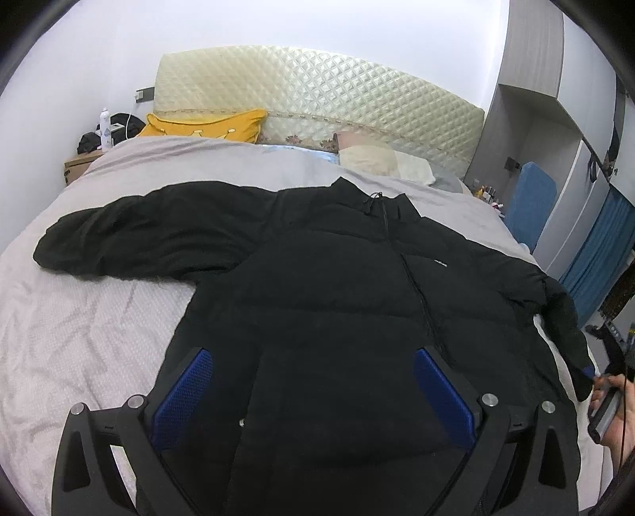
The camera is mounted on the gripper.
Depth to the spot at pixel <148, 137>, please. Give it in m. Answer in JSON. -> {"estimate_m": 0.696}
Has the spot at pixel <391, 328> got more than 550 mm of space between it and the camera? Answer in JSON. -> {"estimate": false}
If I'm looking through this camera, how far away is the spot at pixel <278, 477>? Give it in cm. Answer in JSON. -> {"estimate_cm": 12.9}
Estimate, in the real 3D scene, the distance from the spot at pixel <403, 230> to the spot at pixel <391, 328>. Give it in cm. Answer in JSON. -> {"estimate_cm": 27.3}
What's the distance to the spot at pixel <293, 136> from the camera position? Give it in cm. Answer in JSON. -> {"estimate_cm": 103.3}
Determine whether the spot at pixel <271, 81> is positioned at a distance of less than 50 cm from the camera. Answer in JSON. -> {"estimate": false}
